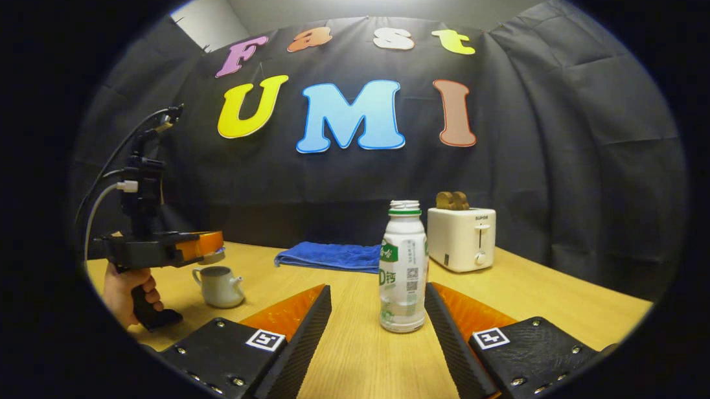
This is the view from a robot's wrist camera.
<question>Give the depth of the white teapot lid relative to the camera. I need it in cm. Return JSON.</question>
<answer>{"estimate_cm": null}</answer>
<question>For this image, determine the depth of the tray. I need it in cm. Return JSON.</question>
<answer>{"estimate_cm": null}</answer>
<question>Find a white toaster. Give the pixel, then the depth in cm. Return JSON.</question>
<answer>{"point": [462, 238], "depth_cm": 39.0}</answer>
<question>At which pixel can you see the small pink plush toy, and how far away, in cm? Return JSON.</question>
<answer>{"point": null, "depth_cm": null}</answer>
